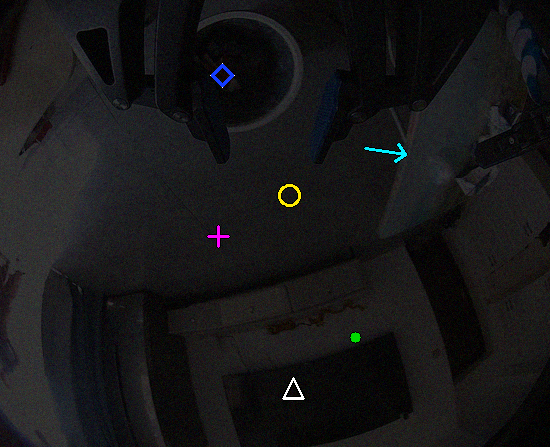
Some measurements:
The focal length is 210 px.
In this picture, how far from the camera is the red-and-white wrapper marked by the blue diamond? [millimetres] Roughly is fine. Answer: 412
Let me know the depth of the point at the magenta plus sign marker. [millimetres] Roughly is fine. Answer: 1155
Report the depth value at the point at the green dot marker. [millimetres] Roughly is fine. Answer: 1466
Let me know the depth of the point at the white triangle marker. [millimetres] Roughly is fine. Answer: 1308
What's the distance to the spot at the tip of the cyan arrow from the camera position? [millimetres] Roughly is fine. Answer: 283
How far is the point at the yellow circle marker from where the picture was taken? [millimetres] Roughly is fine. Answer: 1009
